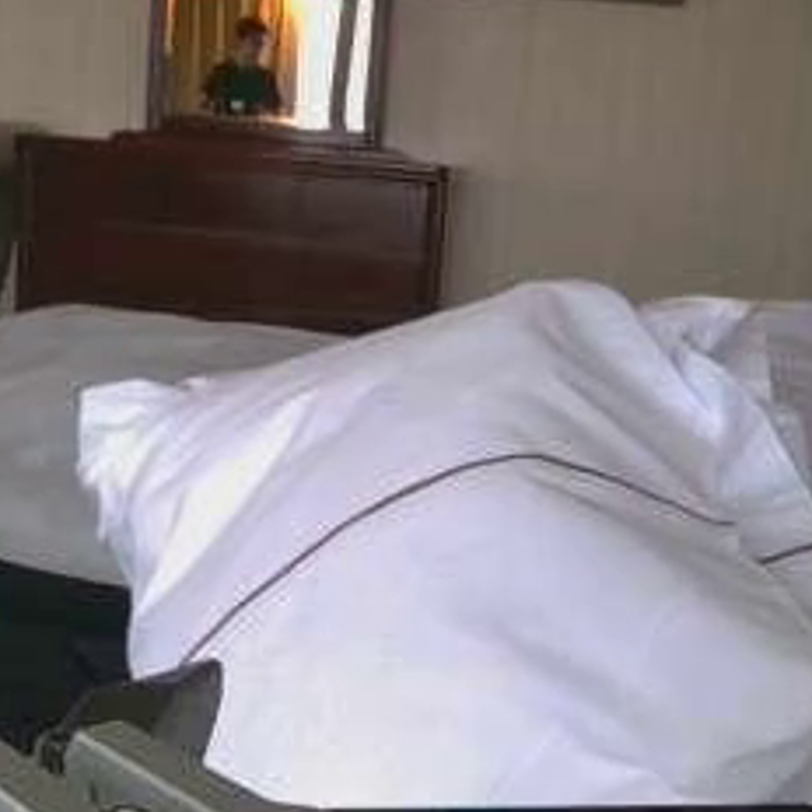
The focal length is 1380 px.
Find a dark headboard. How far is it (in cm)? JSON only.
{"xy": [204, 222], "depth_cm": 362.3}
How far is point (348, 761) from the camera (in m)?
0.51
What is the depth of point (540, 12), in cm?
393.2
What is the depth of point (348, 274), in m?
3.63
